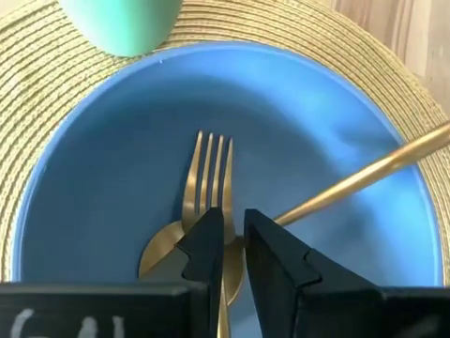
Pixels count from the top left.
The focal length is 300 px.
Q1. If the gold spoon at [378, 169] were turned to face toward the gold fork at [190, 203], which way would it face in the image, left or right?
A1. Left.

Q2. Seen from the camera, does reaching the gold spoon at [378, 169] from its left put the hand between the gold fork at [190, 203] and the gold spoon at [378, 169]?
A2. Yes.

